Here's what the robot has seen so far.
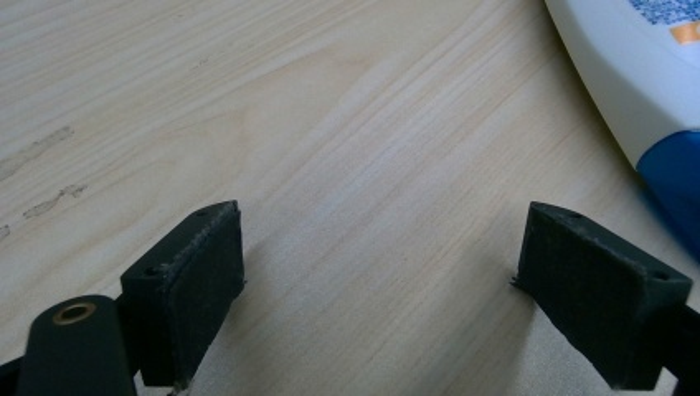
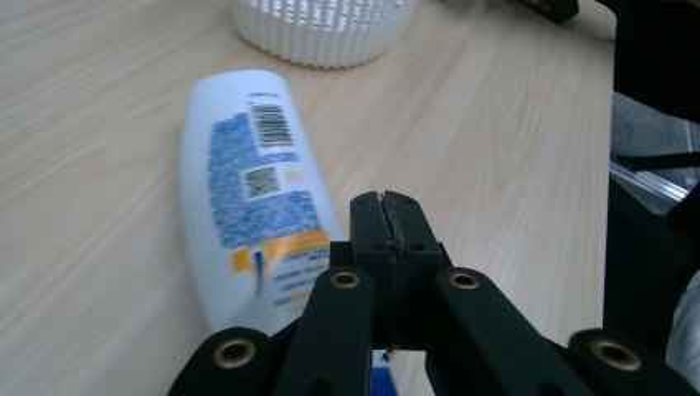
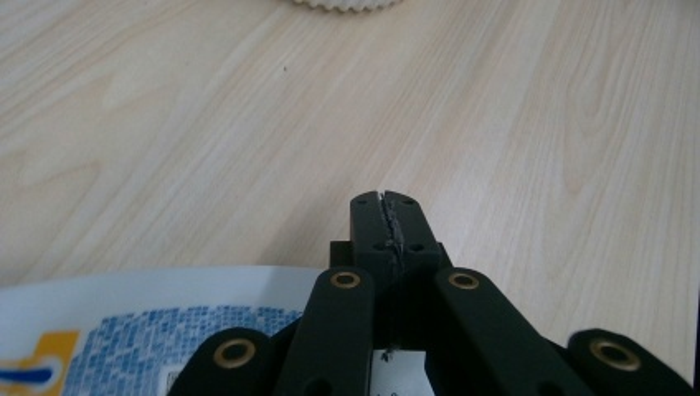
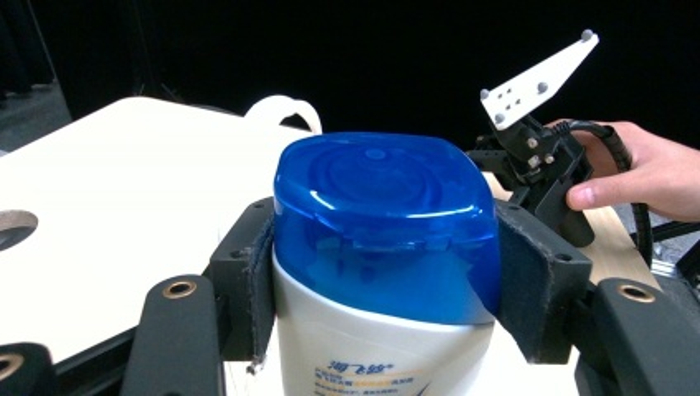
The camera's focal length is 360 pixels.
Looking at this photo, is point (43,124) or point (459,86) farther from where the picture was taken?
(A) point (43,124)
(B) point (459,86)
A
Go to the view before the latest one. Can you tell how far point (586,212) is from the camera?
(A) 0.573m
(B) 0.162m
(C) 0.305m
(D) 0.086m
B
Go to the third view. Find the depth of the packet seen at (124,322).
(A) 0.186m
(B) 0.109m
B
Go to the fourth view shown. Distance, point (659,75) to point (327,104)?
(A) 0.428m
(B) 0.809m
B
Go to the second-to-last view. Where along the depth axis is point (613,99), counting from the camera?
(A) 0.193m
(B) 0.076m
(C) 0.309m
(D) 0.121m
A
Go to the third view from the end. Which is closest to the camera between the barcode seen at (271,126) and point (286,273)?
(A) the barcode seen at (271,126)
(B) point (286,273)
B
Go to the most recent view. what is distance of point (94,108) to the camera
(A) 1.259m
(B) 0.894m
A
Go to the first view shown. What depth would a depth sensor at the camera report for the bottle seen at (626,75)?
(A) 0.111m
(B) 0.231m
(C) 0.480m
A
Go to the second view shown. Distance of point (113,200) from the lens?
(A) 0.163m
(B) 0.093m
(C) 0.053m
A
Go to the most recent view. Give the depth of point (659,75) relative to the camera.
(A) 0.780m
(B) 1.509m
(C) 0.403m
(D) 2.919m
A
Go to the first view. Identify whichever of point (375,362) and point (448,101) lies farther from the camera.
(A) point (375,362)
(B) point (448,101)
B
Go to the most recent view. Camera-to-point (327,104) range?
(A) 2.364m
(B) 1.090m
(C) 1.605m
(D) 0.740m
B
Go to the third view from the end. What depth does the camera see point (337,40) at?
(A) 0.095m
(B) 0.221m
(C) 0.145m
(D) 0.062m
B
